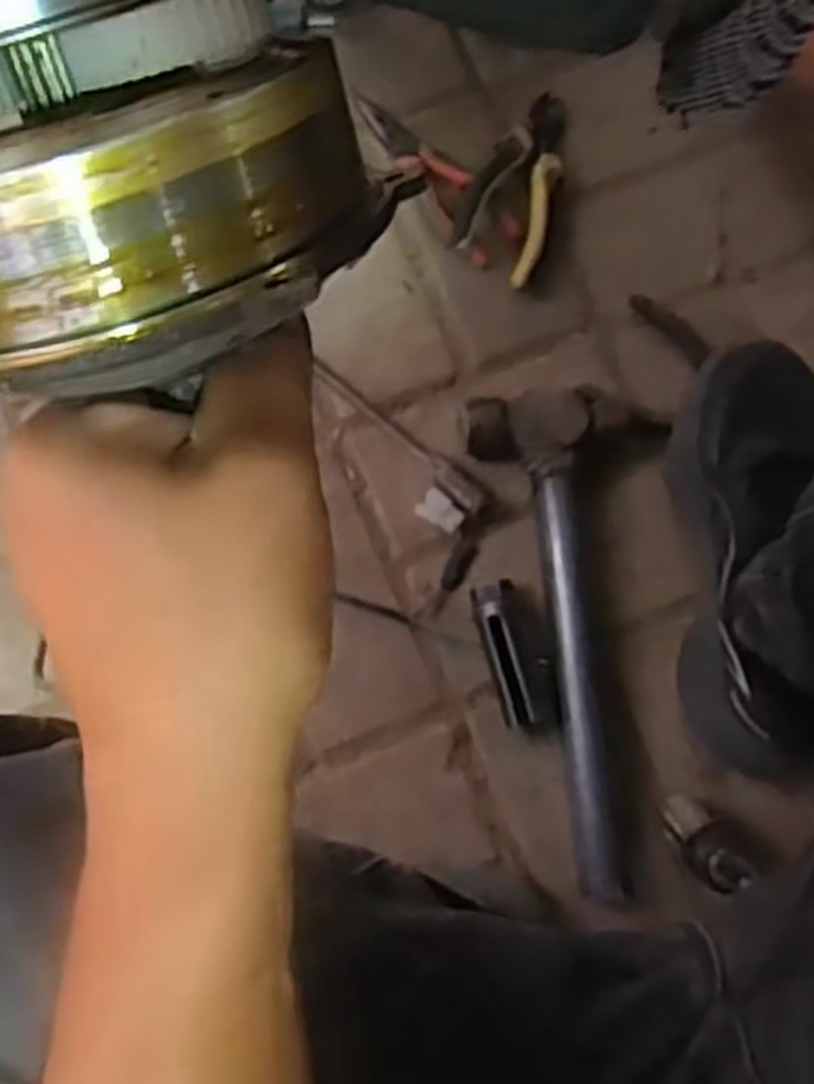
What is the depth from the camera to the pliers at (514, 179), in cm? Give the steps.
Edge pixels: (555, 95), (474, 256)
Physical size parallel to the image plane ~ 12.5 cm
Size in the image = sqrt((555 - 474)**2 + (256 - 95)**2) = 180 px
Focal length ~ 1090 px
Depth = focal length * physical size / size in the image = 1090 * 12.5 / 180 = 75.7 cm
